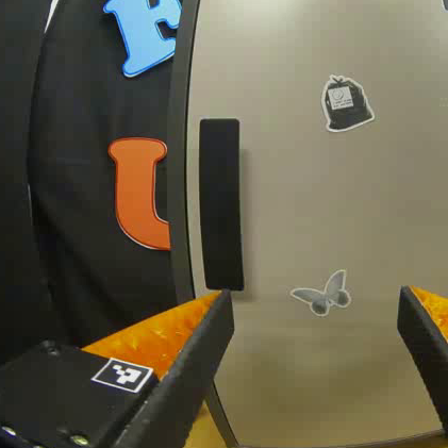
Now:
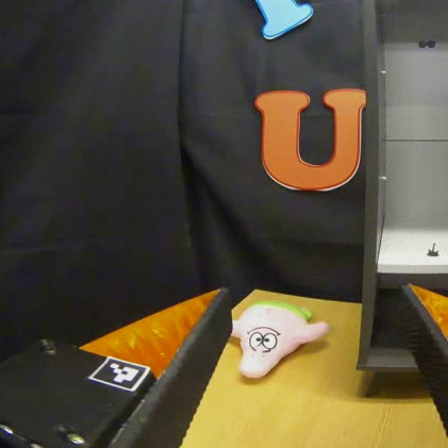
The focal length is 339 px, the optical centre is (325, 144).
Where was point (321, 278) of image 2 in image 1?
hidden
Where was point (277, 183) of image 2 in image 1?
[132, 241]
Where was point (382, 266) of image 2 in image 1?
hidden
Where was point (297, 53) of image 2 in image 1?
[154, 94]
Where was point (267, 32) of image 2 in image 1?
[128, 69]
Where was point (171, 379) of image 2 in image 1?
on the gripper
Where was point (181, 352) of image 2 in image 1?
on the gripper
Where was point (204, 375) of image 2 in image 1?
on the gripper
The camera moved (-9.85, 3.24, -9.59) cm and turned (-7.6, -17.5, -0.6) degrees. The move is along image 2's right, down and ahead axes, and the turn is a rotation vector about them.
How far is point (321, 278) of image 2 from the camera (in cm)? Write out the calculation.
In image 1: hidden, so can't triangulate
Estimated depth: about 83.3 cm
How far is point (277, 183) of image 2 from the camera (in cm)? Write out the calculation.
In image 1: (132, 241)
Lens distortion: too large to triangulate
Estimated depth: about 86.1 cm
